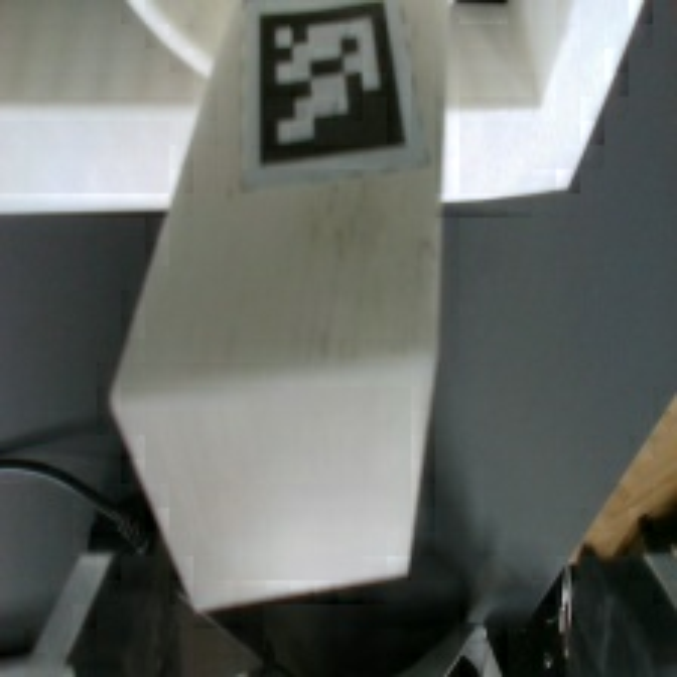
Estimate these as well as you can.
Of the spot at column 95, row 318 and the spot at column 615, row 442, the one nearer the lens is the spot at column 95, row 318.
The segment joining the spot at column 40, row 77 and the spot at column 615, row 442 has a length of 0.333 m.
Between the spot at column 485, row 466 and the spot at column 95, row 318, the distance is 0.230 m.
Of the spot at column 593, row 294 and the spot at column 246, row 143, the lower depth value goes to the spot at column 246, row 143.
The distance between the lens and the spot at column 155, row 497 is 0.061 m.
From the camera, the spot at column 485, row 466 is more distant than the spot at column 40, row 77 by 0.190 m.
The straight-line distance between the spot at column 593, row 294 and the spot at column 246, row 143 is 0.219 m.
